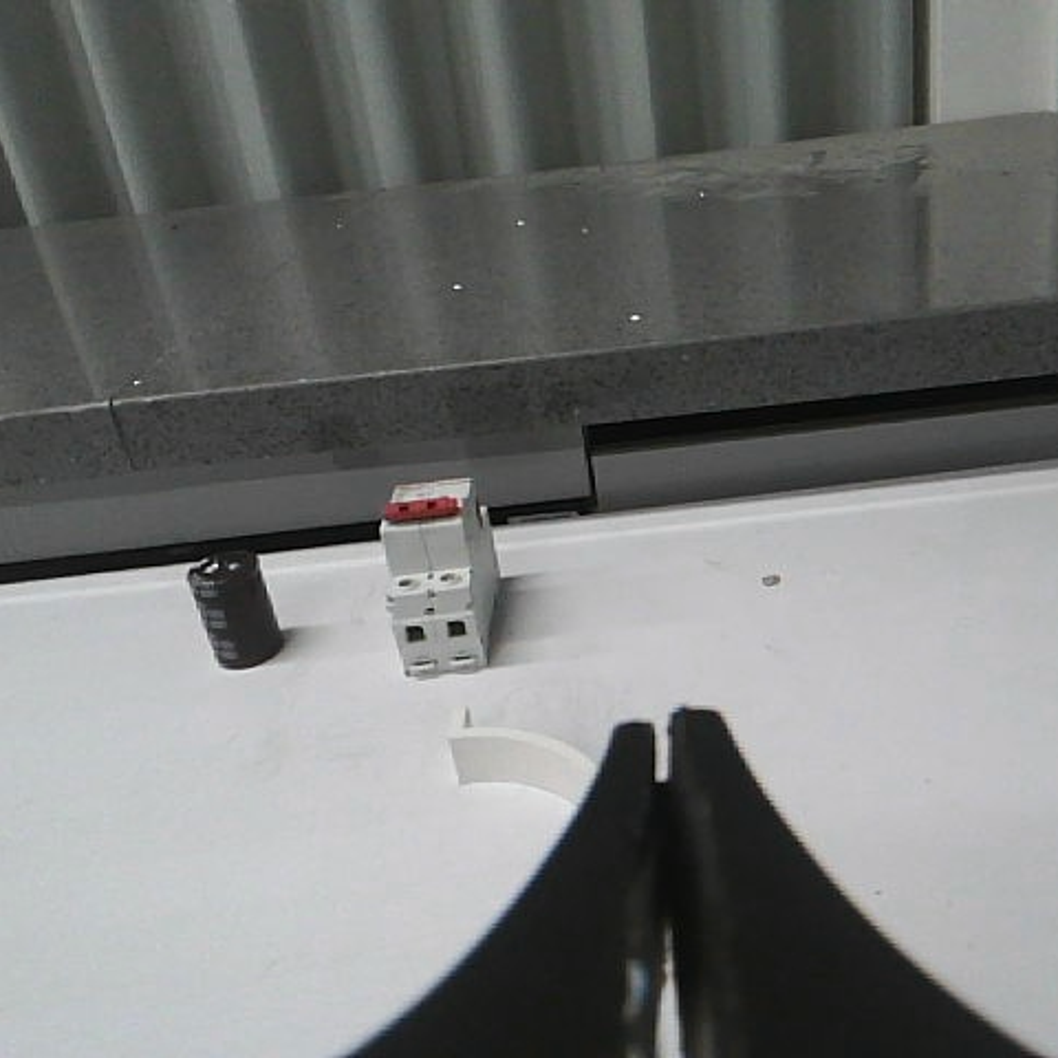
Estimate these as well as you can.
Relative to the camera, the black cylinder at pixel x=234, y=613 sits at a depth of 48.1 cm.
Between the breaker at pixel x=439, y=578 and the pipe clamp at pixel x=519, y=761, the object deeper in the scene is the breaker.
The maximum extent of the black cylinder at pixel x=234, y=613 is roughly 5.4 cm.
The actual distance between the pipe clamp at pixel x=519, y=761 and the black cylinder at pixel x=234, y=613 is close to 16.6 cm.
